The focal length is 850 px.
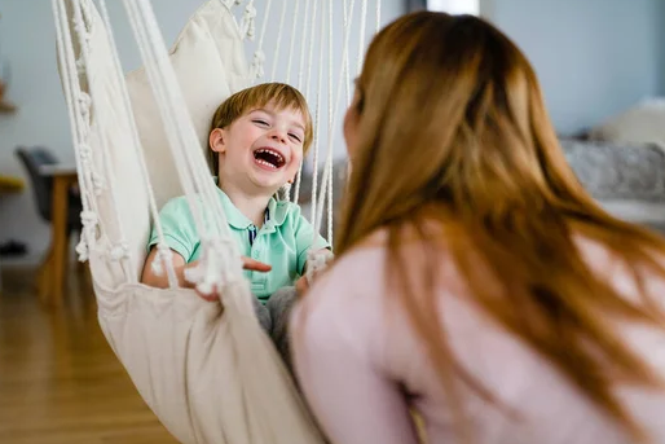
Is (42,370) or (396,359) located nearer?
(396,359)

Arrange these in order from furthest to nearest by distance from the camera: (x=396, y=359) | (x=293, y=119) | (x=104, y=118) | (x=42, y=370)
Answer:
(x=42, y=370), (x=293, y=119), (x=104, y=118), (x=396, y=359)

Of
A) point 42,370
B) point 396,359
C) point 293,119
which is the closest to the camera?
point 396,359

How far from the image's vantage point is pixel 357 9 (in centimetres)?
412

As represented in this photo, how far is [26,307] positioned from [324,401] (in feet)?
10.4

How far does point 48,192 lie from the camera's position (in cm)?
400

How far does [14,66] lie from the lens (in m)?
5.14

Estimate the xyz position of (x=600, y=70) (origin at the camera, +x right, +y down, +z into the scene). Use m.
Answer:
(1.58, -0.89, 4.99)

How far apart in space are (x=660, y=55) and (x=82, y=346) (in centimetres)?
378

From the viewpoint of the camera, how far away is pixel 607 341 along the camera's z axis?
612 mm

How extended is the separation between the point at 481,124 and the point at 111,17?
4417mm

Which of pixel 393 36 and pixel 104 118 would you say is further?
pixel 104 118

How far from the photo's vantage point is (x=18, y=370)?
2.43m

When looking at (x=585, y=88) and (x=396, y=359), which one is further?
(x=585, y=88)

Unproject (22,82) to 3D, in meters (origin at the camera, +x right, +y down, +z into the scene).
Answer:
(-1.88, -0.85, 5.16)

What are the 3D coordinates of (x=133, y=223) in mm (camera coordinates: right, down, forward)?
(-246, 2, 1056)

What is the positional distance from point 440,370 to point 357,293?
0.08 meters

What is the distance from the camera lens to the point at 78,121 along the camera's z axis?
3.45ft

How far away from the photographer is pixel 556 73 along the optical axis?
496 cm

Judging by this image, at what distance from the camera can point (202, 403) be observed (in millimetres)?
836

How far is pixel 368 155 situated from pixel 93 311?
291cm

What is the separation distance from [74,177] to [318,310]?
130 inches

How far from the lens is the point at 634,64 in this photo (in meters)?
4.99
